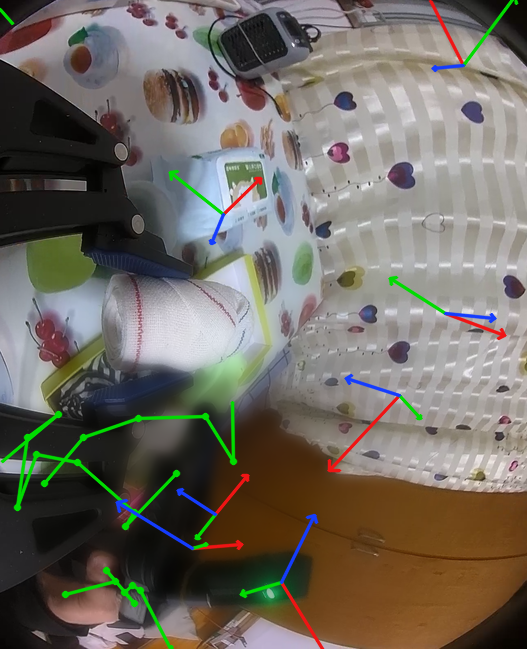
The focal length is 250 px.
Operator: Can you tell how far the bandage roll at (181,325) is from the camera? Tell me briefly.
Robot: 10.1 centimeters or so.
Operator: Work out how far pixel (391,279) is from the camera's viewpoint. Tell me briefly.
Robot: The camera is 53.5 centimeters from pixel (391,279).
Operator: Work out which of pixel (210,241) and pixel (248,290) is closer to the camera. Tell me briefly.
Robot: Pixel (210,241) is closer to the camera.
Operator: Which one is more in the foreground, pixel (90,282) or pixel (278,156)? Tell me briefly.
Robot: That's pixel (90,282).
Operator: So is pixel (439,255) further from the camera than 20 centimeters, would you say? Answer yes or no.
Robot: yes
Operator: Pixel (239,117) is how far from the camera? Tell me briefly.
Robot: Looks like 28.7 centimeters.
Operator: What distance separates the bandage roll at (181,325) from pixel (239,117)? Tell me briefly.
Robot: They're about 36.8 centimeters apart.
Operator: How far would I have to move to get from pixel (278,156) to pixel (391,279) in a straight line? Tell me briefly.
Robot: They're about 37.0 centimeters apart.
